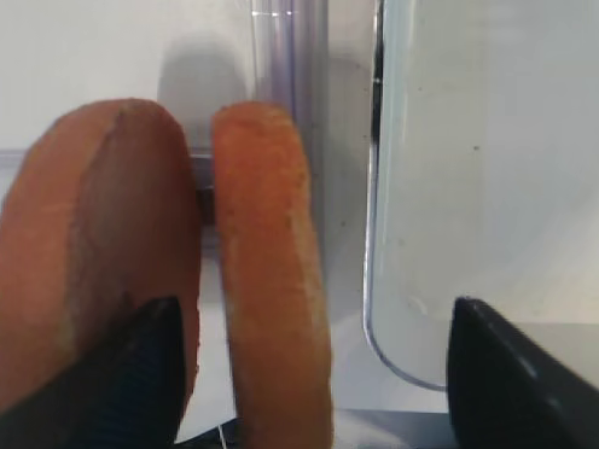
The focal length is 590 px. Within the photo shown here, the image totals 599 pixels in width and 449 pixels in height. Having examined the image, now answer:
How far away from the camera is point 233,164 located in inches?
4.51

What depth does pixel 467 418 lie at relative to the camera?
0.358 ft

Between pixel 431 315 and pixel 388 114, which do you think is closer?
pixel 388 114

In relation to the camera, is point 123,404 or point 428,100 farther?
point 428,100

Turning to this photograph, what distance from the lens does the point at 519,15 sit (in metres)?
0.164

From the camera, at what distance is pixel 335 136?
0.601 ft

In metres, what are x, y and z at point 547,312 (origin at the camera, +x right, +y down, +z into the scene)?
(0.087, 0.030, 0.209)

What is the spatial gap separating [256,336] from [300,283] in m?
0.011

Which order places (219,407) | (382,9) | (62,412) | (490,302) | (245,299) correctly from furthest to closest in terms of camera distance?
(219,407) → (490,302) → (382,9) → (245,299) → (62,412)

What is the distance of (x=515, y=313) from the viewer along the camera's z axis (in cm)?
21.0

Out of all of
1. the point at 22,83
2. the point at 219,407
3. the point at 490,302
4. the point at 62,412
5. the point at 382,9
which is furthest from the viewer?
the point at 219,407

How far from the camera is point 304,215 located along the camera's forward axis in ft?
0.353

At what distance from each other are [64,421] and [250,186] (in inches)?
1.96

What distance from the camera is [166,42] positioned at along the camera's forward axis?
0.573 feet

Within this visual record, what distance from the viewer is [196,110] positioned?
18.3 centimetres

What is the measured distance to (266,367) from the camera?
10.2 cm

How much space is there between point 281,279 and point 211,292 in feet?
0.376

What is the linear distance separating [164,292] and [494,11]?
0.119 meters

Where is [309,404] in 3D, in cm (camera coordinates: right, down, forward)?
(0.2, 3.1, 10.4)

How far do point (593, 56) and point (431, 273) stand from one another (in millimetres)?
85

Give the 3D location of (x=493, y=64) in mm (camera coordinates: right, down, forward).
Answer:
(57, -47, 171)

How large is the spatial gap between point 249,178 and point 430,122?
0.088m

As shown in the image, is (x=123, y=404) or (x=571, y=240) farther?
(x=571, y=240)
